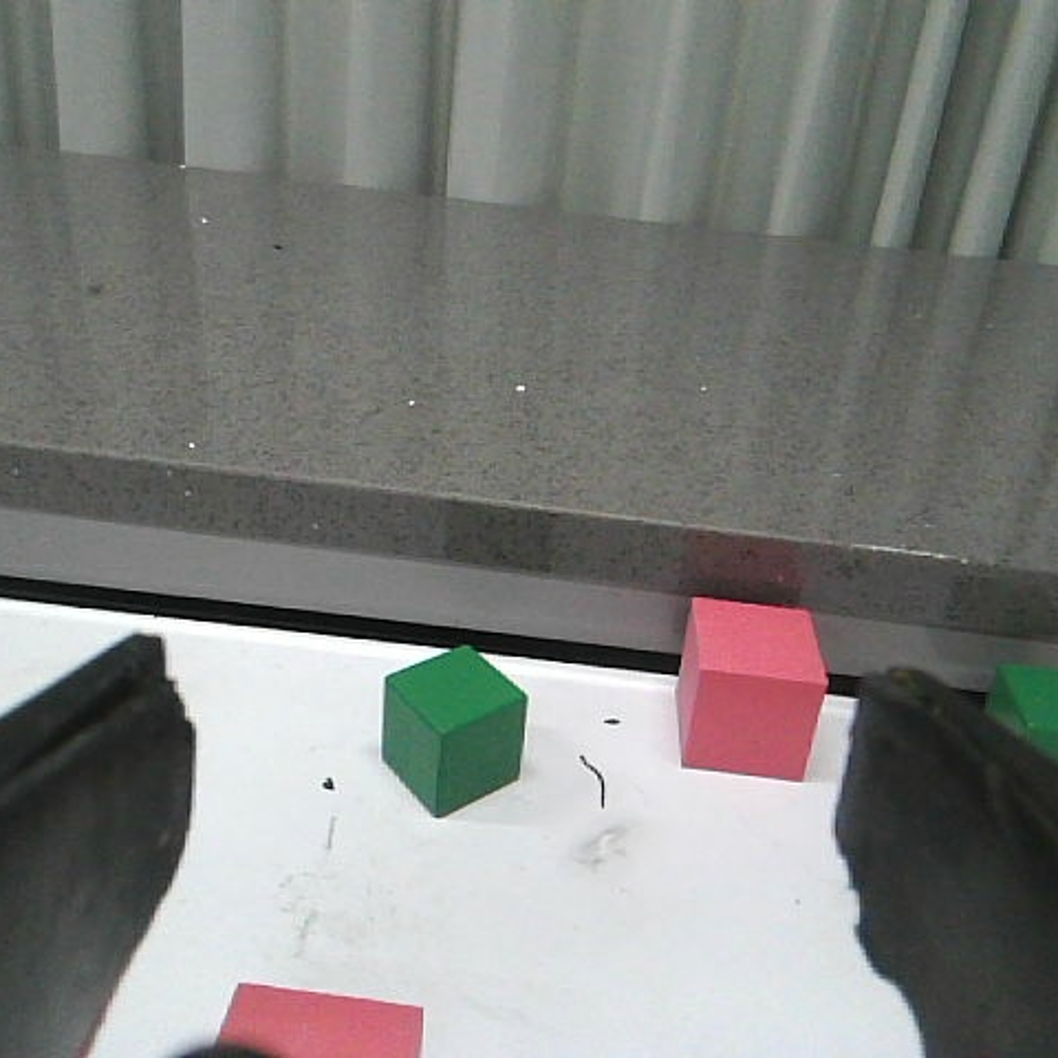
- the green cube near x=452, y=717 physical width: 7.2cm
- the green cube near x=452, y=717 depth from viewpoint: 47.4cm
